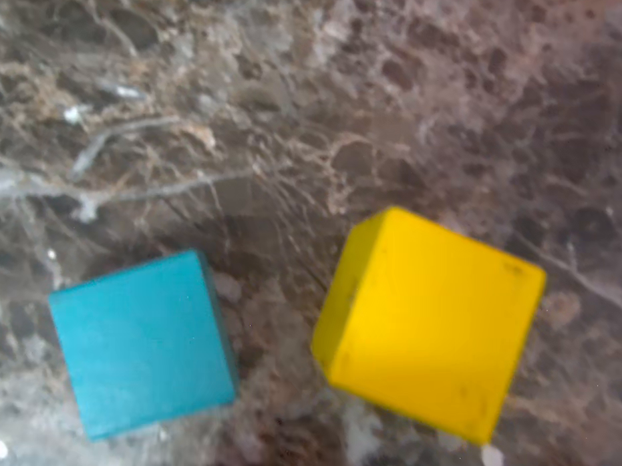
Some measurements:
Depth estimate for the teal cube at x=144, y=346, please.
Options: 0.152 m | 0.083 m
0.083 m
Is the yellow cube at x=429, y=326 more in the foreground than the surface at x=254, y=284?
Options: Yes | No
Yes
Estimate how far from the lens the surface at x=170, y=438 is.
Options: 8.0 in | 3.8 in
3.8 in
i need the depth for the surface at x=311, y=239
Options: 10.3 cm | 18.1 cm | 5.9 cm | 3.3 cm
10.3 cm
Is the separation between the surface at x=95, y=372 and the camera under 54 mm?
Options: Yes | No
No
